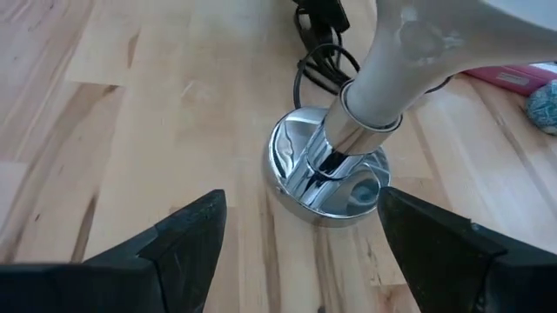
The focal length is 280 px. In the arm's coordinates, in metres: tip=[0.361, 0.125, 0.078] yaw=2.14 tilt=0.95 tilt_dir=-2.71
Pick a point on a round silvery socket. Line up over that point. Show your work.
Round silvery socket: at (326, 174)
Spot straight below the gripper: (267, 258)
Gap right in the image ≈ 0.036 m
Gap up in the image ≈ 0.052 m
Image right, in the arm's axes = (cos(yaw), sin(yaw)) = (cos(2.14), sin(2.14)) = (-0.539, 0.842)
Image up, in the arm's axes = (-sin(yaw), cos(yaw)) = (-0.842, -0.539)
Move = gap right × image right + gap up × image up = 0.036 × (-0.539, 0.842) + 0.052 × (-0.842, -0.539) = (-0.063, 0.002) m
New position = tip + move = (0.361, 0.125) + (-0.063, 0.002) = (0.298, 0.127) m
Length of the move = √((-0.063)² + 0.002²) = 0.063 m
Lined up to begin with (within 0.02 m)? 0.063 ≥ 0.02, so no
